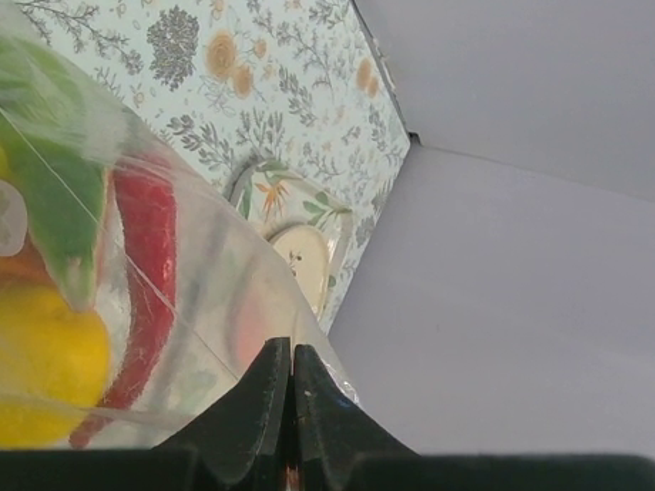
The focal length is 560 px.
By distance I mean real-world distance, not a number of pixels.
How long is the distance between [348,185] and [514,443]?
1.487 ft

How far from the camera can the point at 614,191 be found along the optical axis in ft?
2.940

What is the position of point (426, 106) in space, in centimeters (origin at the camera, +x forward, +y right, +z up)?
(89.4, 15.3, 21.5)

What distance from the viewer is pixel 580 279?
872mm

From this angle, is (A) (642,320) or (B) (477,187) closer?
(A) (642,320)

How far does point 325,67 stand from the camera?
66.4 cm

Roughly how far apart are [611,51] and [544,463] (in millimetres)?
689

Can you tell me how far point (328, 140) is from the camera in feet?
2.362

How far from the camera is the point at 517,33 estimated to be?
652 millimetres

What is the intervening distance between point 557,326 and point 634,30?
0.439 meters

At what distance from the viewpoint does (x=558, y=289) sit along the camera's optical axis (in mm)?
877

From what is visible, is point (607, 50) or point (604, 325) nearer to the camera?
point (607, 50)

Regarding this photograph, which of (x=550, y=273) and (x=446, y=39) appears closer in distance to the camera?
(x=446, y=39)

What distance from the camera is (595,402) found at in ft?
2.652

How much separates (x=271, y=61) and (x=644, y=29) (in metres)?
0.367

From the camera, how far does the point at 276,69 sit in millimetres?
581

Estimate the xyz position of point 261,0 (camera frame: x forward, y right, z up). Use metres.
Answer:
(0.529, -0.062, 0.226)

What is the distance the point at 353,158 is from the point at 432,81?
15.7 cm

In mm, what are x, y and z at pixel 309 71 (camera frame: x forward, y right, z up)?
(635, -21, 192)

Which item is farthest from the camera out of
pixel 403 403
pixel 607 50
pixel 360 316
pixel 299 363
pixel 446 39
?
pixel 360 316

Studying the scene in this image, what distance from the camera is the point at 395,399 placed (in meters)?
0.893

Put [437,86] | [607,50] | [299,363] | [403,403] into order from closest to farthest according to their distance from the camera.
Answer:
[299,363] < [607,50] < [437,86] < [403,403]

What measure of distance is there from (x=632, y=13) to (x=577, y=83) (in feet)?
0.436
